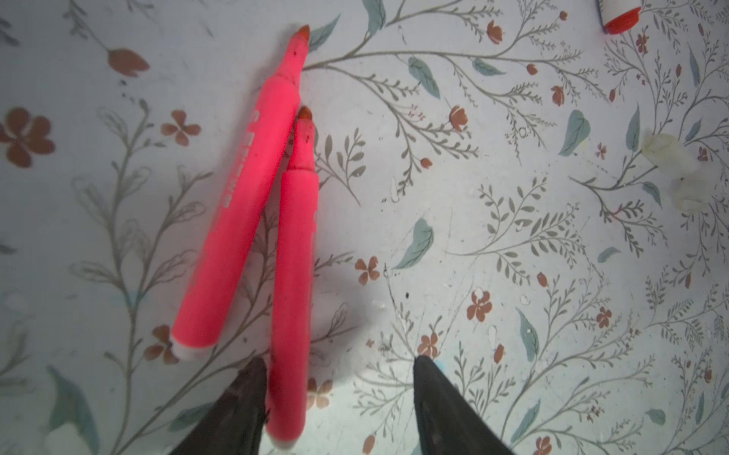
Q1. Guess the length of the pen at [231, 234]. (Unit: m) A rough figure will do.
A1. About 0.13 m.

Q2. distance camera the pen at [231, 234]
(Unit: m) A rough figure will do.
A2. About 0.09 m.

